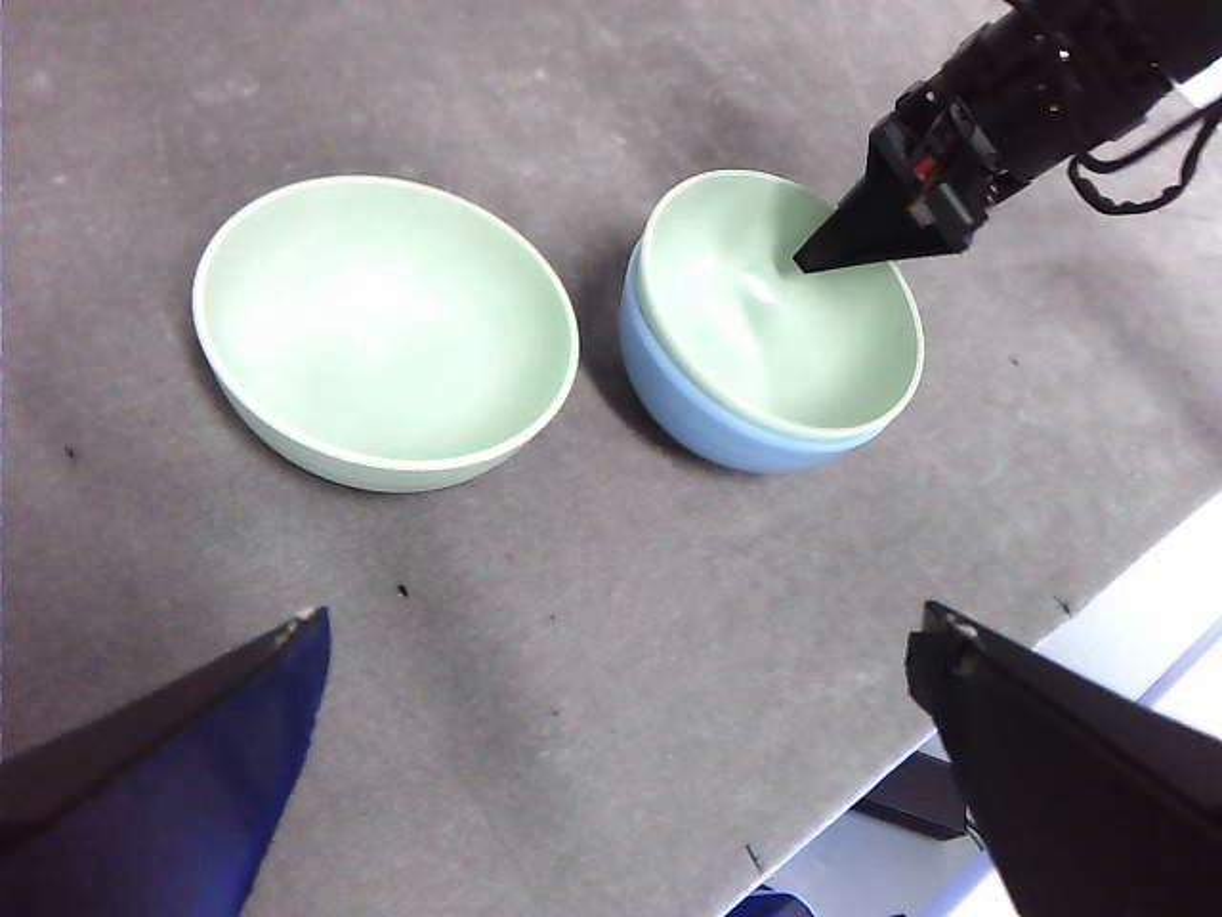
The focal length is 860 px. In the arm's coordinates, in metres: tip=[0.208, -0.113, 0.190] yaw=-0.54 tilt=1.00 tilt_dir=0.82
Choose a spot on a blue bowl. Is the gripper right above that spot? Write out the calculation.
Blue bowl: pixel (722, 438)
Where the gripper would land: (445, 864)
Gap right in the picture ≈ 0.089 m
Gap up in the picture ≈ 0.159 m
Picture right, in the arm's axes = (cos(yaw), sin(yaw)) = (cos(-0.54), sin(-0.54)) = (0.858, -0.514)
Picture up, in the arm's axes = (-sin(yaw), cos(yaw)) = (0.514, 0.858)
Move = gap right × picture right + gap up × picture up = 0.089 × (0.858, -0.514) + 0.159 × (0.514, 0.858) = (0.158, 0.091) m
New position = tip + move = (0.208, -0.113) + (0.158, 0.091) = (0.366, -0.022) m
Distance to move = √(0.158² + 0.091²) = 0.182 m
Lined up (within 0.02 m)? 0.182 ≥ 0.02, so no
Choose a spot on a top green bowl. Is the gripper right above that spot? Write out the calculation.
Top green bowl: pixel (812, 354)
Where the gripper would land: (445, 864)
Gap right in the picture ≈ 0.150 m
Gap up in the picture ≈ 0.238 m
Picture right, in the arm's axes = (cos(yaw), sin(yaw)) = (cos(-0.54), sin(-0.54)) = (0.858, -0.514)
Picture up, in the arm's axes = (-sin(yaw), cos(yaw)) = (0.514, 0.858)
Move = gap right × picture right + gap up × picture up = 0.150 × (0.858, -0.514) + 0.238 × (0.514, 0.858) = (0.251, 0.127) m
New position = tip + move = (0.208, -0.113) + (0.251, 0.127) = (0.459, 0.014) m
Distance to move = √(0.251² + 0.127²) = 0.281 m
Lined up (within 0.02 m)? 0.281 ≥ 0.02, so no
